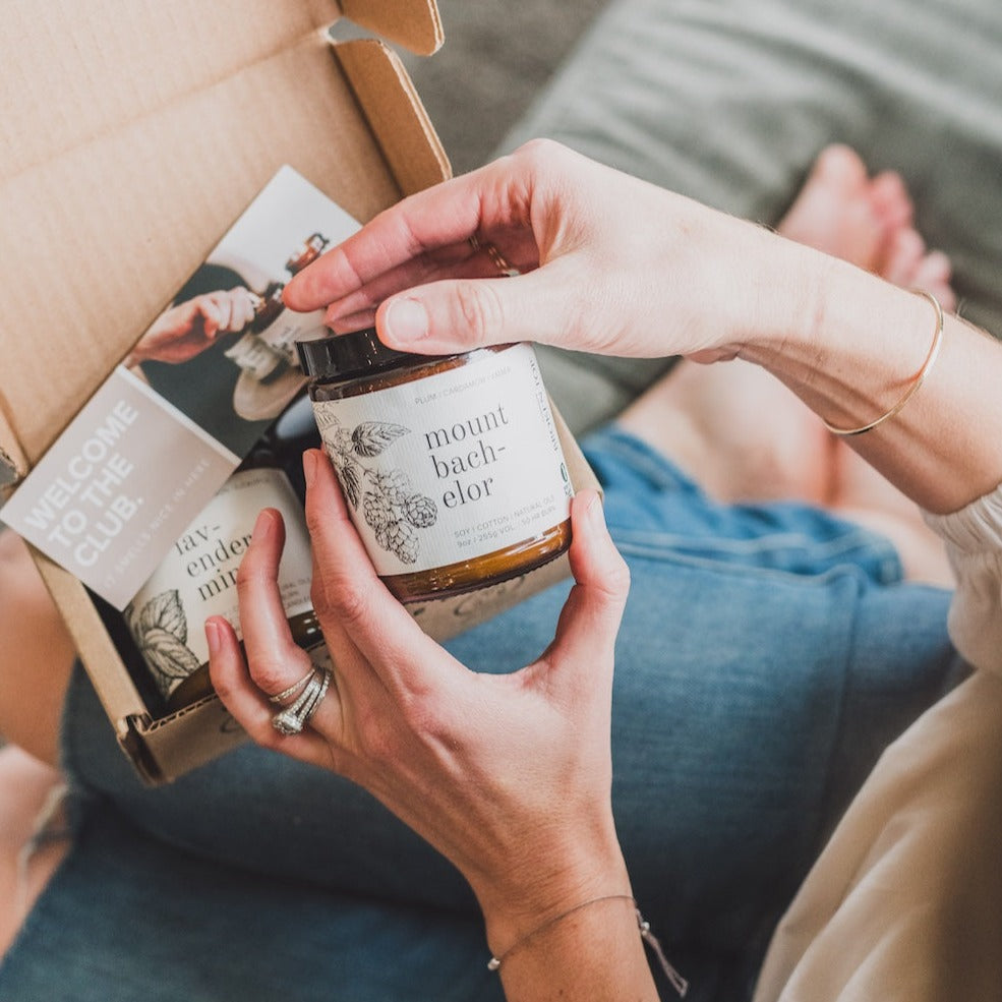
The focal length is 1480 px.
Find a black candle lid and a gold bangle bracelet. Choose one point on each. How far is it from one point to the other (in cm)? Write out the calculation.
Black candle lid: pixel (350, 355), depth ≈ 40.4 cm
Gold bangle bracelet: pixel (914, 382), depth ≈ 46.0 cm
Offset across the image ≈ 16.9 cm
Depth offset = 46.0 - 40.4 = 5.6 cm
Distance = √(offset across the image² + depth offset²) = √(16.9² + 5.6²) = 17.8 cm
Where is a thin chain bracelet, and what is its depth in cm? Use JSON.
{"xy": [640, 927], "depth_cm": 47.2}
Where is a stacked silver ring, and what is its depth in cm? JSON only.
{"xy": [303, 703], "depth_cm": 44.9}
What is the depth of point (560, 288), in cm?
41.2
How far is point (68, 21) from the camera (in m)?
0.451
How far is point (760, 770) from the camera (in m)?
0.538
